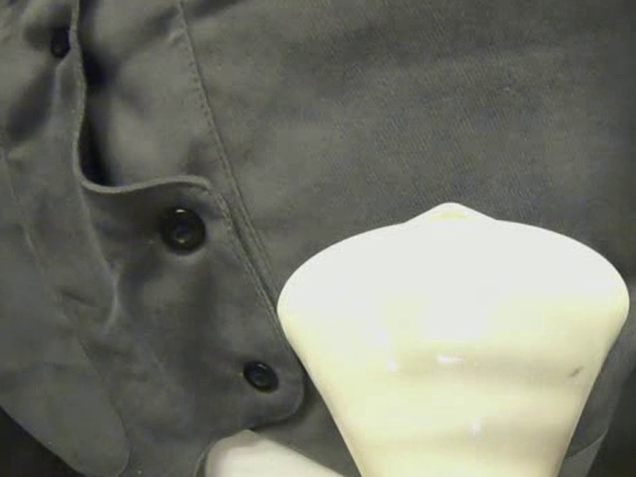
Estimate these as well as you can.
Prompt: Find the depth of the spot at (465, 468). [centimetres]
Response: 10.1 centimetres

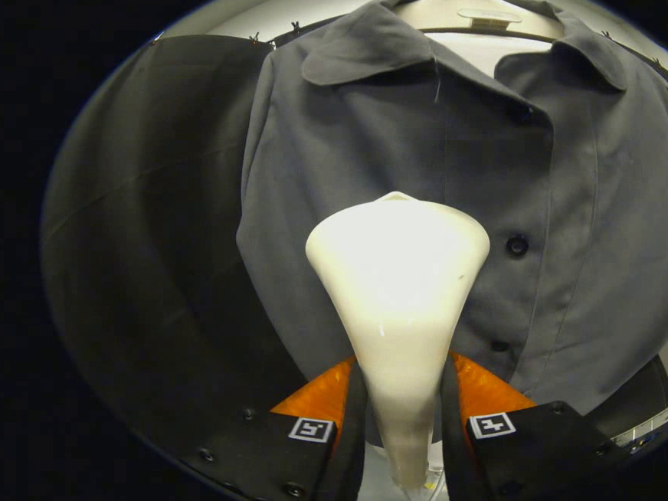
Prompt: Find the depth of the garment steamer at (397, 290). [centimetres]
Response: 11.2 centimetres

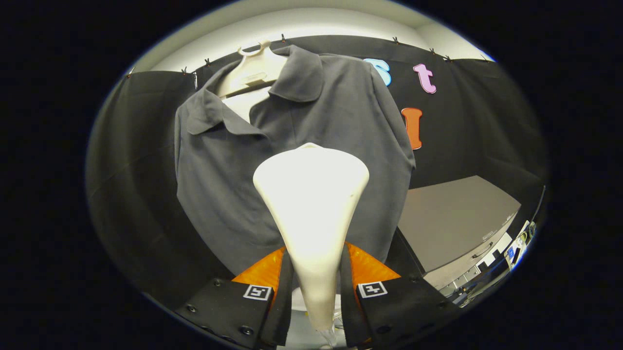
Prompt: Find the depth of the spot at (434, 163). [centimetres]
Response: 85.7 centimetres

